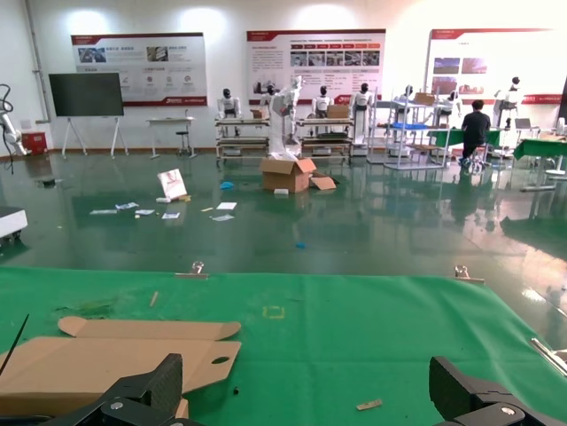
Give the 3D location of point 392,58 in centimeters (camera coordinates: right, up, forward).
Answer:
(211.3, 310.9, 684.0)

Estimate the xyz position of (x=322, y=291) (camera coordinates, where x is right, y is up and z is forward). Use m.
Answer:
(0.074, -0.154, 0.704)

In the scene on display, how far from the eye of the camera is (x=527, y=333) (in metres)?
0.566

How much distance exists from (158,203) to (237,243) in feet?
5.149

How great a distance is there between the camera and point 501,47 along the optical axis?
6.385 meters

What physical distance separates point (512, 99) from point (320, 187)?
4.188 metres

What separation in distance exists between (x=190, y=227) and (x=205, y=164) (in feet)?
10.498

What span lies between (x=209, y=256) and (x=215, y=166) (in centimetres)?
374.8

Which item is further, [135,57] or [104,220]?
[135,57]

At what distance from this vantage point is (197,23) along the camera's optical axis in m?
6.736

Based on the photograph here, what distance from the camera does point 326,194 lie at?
14.801 ft

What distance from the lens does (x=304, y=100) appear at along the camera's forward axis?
715.3 centimetres

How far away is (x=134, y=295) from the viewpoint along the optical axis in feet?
2.263

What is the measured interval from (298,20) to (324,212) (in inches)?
187.76

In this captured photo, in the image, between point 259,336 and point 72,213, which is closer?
point 259,336

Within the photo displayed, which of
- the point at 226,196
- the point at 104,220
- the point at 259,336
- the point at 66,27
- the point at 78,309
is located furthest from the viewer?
the point at 66,27

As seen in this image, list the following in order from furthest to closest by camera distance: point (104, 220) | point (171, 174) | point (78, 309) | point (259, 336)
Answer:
point (171, 174)
point (104, 220)
point (78, 309)
point (259, 336)

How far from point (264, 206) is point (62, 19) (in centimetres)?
603.1

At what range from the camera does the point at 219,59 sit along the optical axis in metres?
6.954

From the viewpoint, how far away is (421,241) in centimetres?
312.1

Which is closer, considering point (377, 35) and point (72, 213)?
point (72, 213)

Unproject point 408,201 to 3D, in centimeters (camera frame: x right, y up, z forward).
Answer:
(151.4, 16.2, 425.6)

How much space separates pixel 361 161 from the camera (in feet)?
22.340
